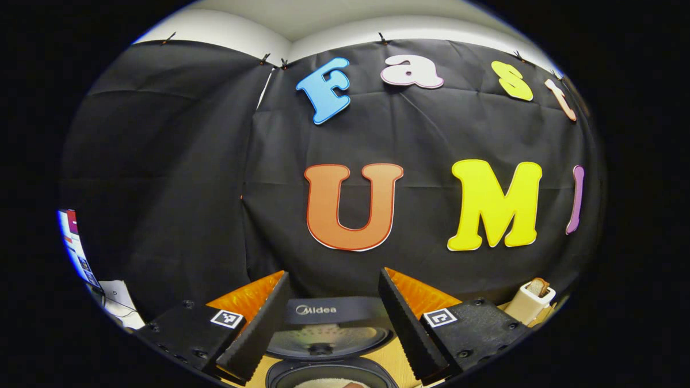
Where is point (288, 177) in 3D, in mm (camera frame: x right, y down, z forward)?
(-188, -65, 586)

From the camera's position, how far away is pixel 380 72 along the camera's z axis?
0.509 m

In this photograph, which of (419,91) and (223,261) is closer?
(419,91)

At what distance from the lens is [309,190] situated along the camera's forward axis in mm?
562

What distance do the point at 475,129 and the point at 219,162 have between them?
84.8 cm

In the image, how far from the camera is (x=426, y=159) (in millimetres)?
453

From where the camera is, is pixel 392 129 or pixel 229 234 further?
pixel 229 234

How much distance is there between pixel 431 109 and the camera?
1.441 ft

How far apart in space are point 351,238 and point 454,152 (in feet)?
1.282

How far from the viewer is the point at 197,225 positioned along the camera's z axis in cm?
47.5

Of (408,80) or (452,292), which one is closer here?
(452,292)

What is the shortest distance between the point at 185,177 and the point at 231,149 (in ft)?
0.722

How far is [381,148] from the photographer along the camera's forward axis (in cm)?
51.0

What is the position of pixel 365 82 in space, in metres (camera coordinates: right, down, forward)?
(0.078, -0.455, 0.534)

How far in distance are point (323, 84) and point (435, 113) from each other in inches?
17.42

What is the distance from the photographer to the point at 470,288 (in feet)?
1.206

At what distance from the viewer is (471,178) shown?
389 millimetres
